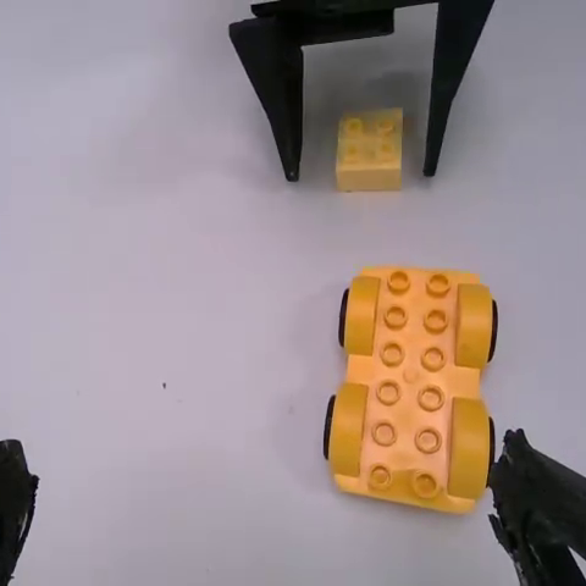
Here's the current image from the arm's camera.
The real-world width of the yellow block near 369,165 is close to 3.0 cm.
As far as I can tell, the yellow block near 369,165 is 23.3 cm from the camera.
